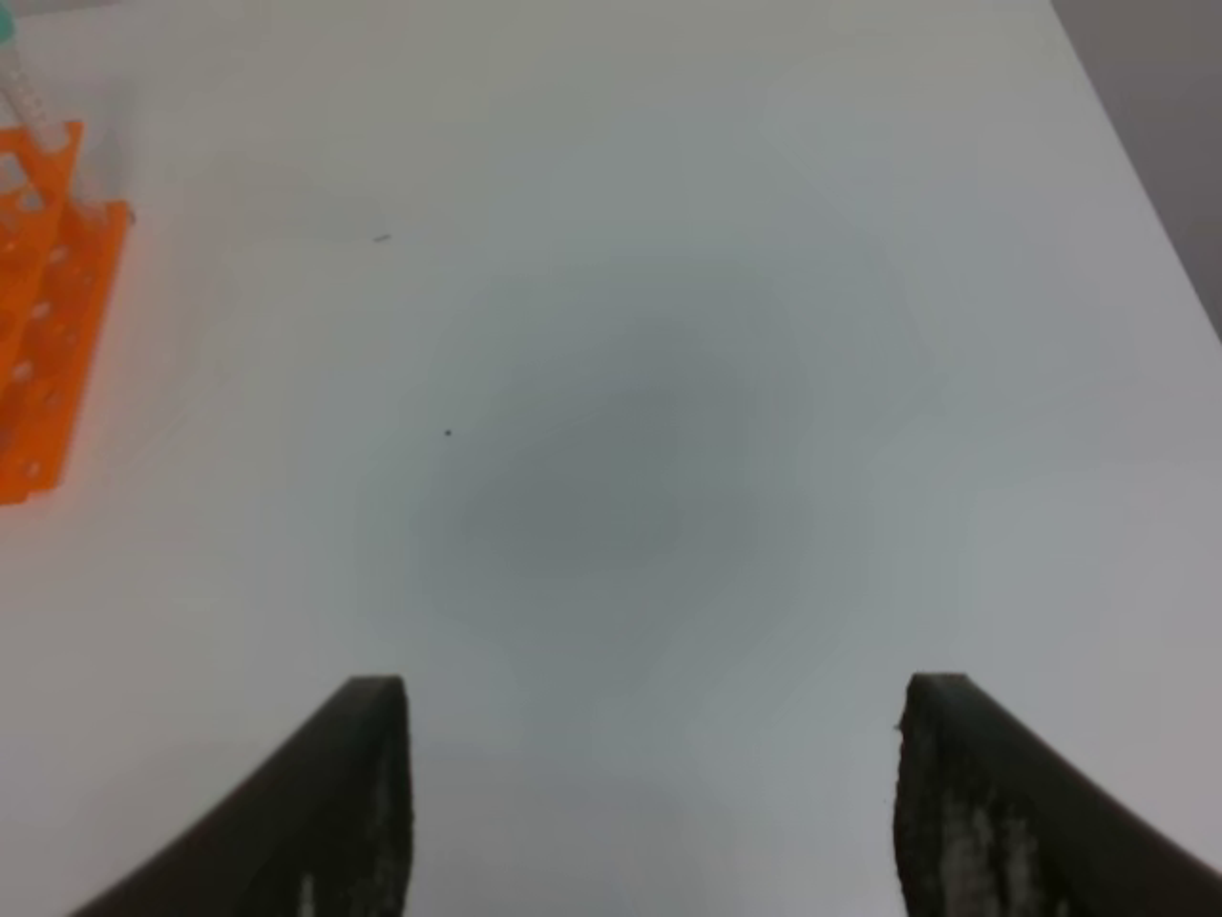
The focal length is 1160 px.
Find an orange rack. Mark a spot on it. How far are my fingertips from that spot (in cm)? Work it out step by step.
Where the fingertips would meet: pixel (639, 749), depth ~ 12.0 cm
Orange rack: pixel (62, 253), depth ~ 51.3 cm
Forward = object depth - fingertip depth = 51.3 - 12.0 = 39.3 cm
Right of the fingertips ~ -24.4 cm
Down from the fingertips ~ -12.0 cm
Straight-line distance = sqrt(forward**2 + right**2 + down**2) = sqrt(39.3**2 + (-24.4)**2 + (-12.0)**2) = 47.8 cm
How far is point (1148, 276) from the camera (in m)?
0.496
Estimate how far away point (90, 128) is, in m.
0.607
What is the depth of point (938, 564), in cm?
42.1
